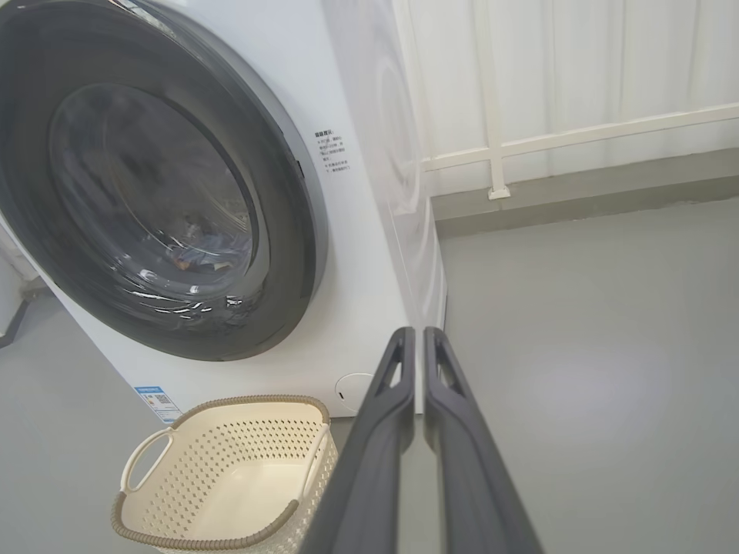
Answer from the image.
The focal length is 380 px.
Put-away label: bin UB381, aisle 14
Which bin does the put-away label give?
The label gives bin UB381.
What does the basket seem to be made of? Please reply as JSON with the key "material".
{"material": "plastic"}
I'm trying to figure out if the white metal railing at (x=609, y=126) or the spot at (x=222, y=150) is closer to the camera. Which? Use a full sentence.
Checking the white metal railing at (x=609, y=126) against the spot at (x=222, y=150), the one with less depth is the spot at (x=222, y=150).
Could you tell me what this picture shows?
A gripper points down toward a grey floor beside a white laundry appliance with a big round dark door, with a cream container sitting in front of it.
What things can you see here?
I can see a front-loading washing machine, an empty basket, a pale railing, a grey floor and a pair of dark gripper fingers.
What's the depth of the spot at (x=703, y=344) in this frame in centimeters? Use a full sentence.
The range from the camera to the spot at (x=703, y=344) is 61.7 cm.
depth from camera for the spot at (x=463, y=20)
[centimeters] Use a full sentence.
The range from the camera to the spot at (x=463, y=20) is 115.0 cm.
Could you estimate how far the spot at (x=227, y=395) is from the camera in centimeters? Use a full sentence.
From where the picture was taken, the spot at (x=227, y=395) is about 71.9 cm away.
